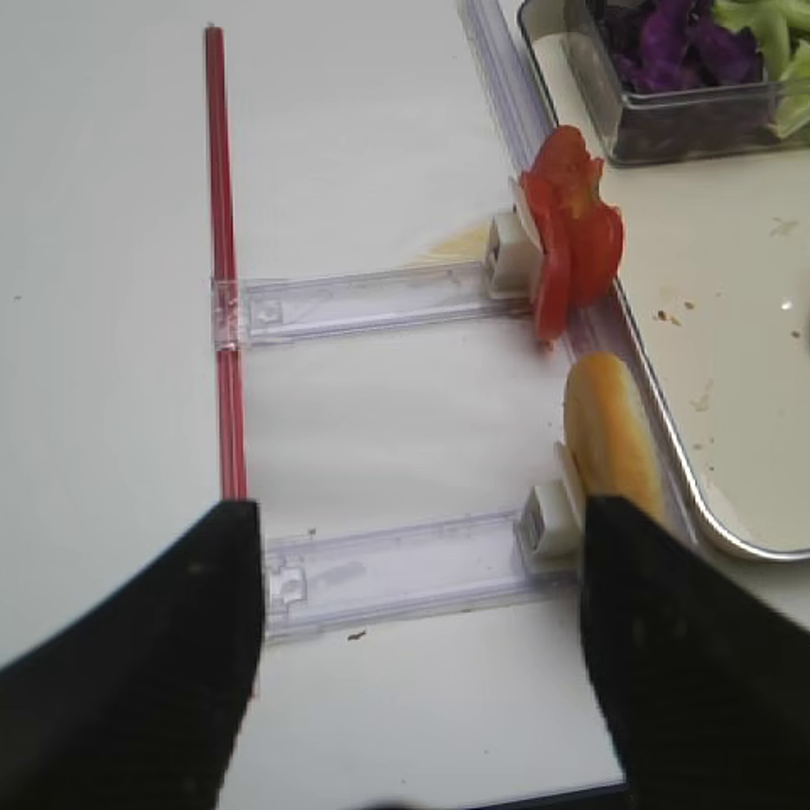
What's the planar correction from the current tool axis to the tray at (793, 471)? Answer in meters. 0.16 right and 0.10 down
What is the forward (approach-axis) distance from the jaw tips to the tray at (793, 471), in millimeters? 212
